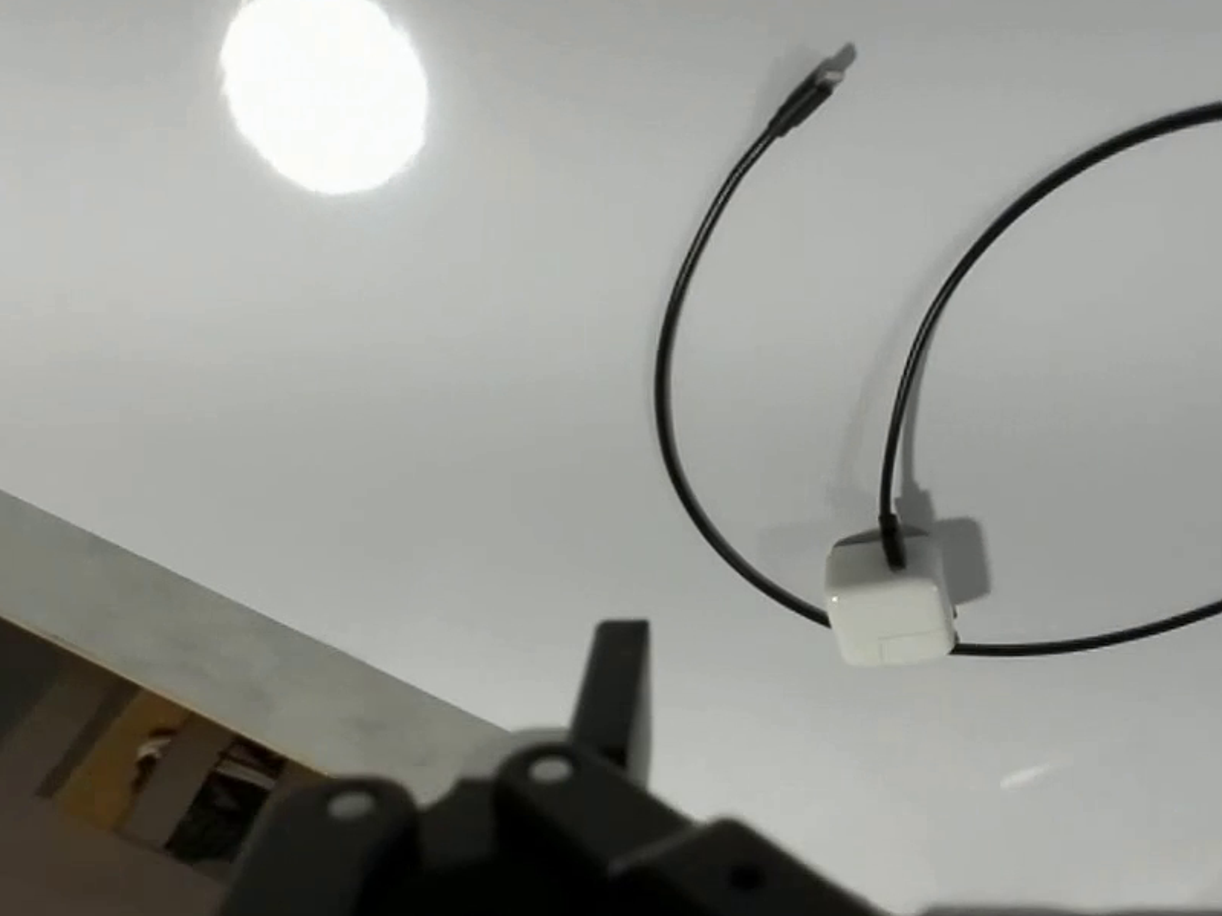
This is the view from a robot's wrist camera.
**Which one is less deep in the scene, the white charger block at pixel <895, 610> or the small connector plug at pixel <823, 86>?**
the small connector plug

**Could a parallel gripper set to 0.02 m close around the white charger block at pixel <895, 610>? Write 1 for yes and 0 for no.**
0

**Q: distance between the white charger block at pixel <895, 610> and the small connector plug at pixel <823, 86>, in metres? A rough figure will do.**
0.19 m

